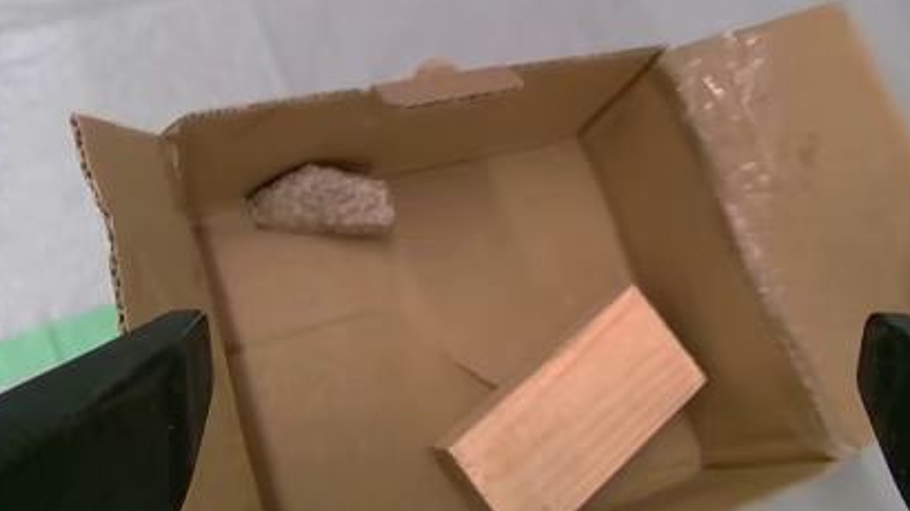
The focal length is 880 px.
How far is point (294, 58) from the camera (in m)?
0.466
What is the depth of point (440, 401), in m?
0.423
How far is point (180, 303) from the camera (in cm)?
28.2
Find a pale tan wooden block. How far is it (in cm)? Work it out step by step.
Position in the image: (551, 436)
Edge pixels: (479, 503), (673, 337)
Size in the image = sqrt((673 - 479)**2 + (503 - 337)**2) = 255 px
Actual size ~ 12.4 cm
Distance from the camera = focal length * actual size / size in the image = 880 * 12.4 / 255 = 42.8 cm
